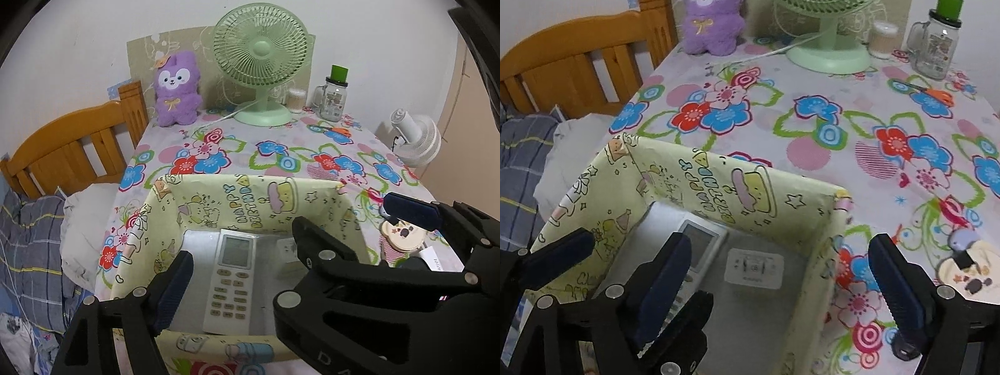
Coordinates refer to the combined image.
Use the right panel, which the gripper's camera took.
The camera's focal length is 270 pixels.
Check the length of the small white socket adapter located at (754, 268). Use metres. 0.04 m
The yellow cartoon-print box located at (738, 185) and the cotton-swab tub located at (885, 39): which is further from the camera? the cotton-swab tub
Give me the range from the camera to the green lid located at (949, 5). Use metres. 0.36 m
